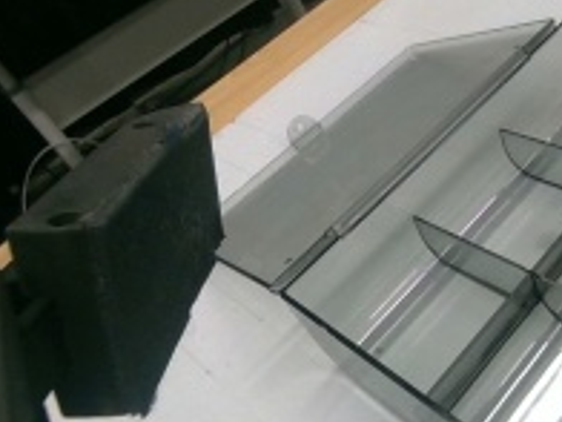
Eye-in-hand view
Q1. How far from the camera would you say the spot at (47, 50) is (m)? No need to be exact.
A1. I'd say 1.59 meters.

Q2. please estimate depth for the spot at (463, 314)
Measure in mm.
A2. The spot at (463, 314) sits about 234 millimeters away.

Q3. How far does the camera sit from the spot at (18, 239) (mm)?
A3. The spot at (18, 239) sits about 78 millimeters away.

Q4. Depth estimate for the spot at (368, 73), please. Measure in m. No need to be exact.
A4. Maybe 0.39 meters.

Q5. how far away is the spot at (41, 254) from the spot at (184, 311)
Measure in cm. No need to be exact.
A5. Around 3 centimeters, point to point.

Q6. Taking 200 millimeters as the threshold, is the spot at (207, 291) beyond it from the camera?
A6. Yep.

